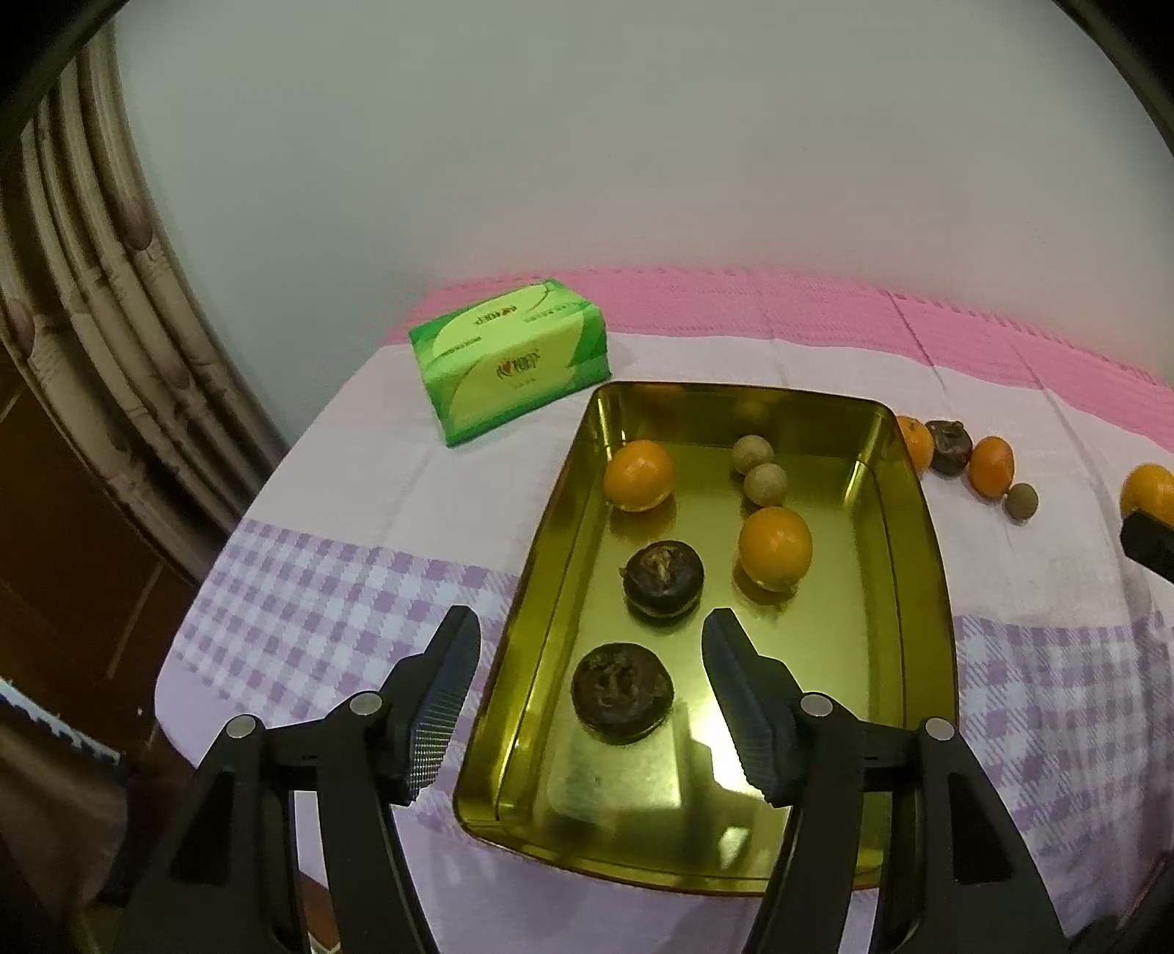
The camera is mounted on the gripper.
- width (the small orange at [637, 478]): 1.4 in
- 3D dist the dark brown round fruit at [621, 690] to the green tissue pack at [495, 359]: 8.5 in
